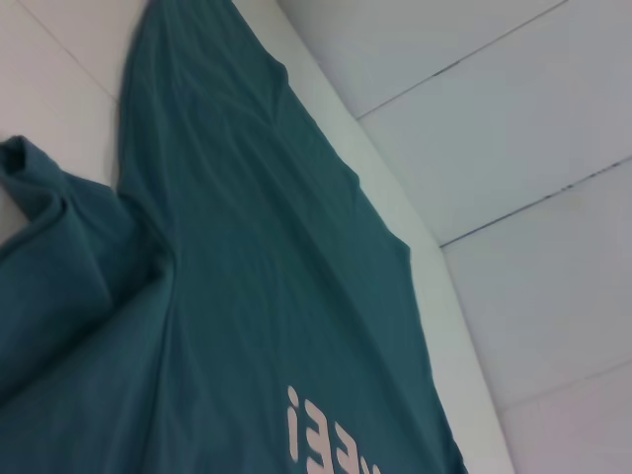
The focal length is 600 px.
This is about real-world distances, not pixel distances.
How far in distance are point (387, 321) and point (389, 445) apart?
0.181 m

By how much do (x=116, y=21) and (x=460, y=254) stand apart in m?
0.964

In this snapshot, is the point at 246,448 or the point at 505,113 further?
the point at 505,113

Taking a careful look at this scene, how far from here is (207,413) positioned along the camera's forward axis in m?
0.295

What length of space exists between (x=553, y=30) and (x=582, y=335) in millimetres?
503

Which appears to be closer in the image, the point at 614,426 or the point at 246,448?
the point at 246,448

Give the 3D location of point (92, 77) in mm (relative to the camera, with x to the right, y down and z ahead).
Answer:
(-125, -95, 350)

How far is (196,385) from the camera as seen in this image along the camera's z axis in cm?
29.4

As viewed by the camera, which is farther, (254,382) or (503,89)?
(503,89)

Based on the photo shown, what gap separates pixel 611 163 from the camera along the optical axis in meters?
1.158

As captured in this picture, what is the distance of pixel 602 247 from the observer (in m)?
1.088

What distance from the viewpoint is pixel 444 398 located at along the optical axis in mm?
752

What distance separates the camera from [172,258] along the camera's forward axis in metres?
0.325

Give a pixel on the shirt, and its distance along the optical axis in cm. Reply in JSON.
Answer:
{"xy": [257, 297], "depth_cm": 40.6}

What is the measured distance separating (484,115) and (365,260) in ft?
1.658

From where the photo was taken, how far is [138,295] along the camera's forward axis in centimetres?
28.7

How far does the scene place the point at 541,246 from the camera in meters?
1.156

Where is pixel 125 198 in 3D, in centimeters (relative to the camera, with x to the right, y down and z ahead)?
(-9.7, -2.2, 32.0)
